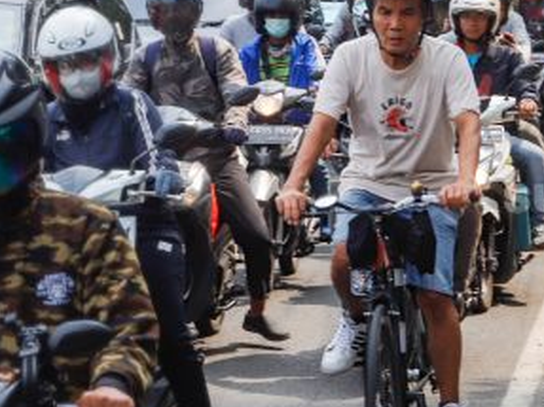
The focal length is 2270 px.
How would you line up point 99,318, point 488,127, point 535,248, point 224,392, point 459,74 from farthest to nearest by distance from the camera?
1. point 535,248
2. point 488,127
3. point 224,392
4. point 459,74
5. point 99,318

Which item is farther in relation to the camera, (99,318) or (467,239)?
(467,239)

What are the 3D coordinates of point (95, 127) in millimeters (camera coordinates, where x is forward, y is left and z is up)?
(7705, 599, 258)

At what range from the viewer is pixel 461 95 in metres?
7.91

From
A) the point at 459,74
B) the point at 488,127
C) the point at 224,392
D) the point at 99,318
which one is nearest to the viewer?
the point at 99,318

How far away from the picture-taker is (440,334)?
767 centimetres

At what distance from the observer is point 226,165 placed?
1023cm

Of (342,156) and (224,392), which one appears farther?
(342,156)

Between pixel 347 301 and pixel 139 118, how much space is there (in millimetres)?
1096

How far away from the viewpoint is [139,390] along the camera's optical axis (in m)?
4.19

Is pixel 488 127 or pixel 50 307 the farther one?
pixel 488 127

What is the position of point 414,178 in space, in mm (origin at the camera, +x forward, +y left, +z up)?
(8046, -502, 87)

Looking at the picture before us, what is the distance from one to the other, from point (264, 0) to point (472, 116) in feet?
15.0

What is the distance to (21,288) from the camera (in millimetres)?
4303

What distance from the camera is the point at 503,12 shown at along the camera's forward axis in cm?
1400

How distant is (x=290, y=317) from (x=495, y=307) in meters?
1.13

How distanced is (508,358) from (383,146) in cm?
266

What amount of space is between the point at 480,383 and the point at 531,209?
3238mm

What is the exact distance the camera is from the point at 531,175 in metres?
12.8

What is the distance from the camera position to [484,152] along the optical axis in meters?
11.4

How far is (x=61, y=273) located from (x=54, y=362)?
7.0 inches

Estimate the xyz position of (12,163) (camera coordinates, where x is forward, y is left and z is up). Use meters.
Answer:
(4.19, 0.48, 0.07)

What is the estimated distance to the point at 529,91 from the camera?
1174cm
